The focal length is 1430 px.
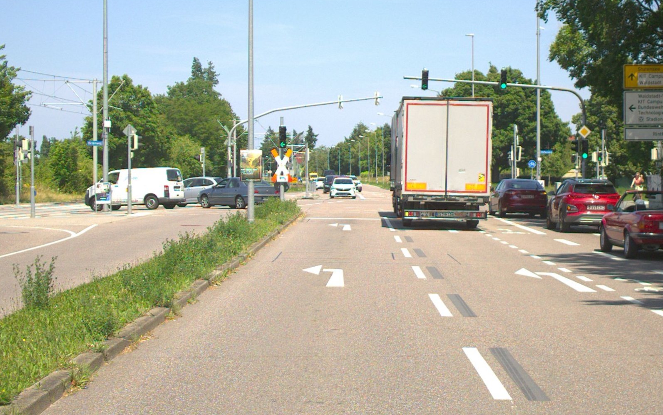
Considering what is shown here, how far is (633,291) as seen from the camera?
65.2ft

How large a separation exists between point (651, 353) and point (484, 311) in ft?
12.5

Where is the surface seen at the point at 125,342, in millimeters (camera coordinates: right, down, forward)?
(-1768, 1151, 12283)

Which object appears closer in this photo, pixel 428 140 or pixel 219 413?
pixel 219 413

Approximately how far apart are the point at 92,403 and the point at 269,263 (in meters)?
15.3

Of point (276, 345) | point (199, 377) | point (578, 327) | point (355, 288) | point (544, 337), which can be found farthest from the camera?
point (355, 288)

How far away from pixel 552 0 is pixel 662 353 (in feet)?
124

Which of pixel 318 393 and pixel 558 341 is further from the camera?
pixel 558 341

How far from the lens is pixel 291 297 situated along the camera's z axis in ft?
58.8

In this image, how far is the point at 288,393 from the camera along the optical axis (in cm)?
1008

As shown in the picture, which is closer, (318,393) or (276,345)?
(318,393)

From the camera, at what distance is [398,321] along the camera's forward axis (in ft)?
50.2

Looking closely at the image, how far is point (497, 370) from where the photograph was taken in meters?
11.4

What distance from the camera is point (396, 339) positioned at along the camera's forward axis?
537 inches

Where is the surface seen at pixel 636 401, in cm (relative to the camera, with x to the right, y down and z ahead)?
(213, 134, 994)

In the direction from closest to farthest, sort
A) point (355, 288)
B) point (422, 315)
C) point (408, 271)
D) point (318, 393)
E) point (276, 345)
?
point (318, 393)
point (276, 345)
point (422, 315)
point (355, 288)
point (408, 271)

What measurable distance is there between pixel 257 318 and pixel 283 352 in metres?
3.00

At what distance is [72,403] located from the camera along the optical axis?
9.60 metres

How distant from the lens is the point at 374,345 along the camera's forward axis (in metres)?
13.1

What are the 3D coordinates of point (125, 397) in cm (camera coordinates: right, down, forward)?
(-143, 131, 991)

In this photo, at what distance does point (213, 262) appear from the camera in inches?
773

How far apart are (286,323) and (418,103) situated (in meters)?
25.3

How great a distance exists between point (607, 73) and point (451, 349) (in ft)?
142
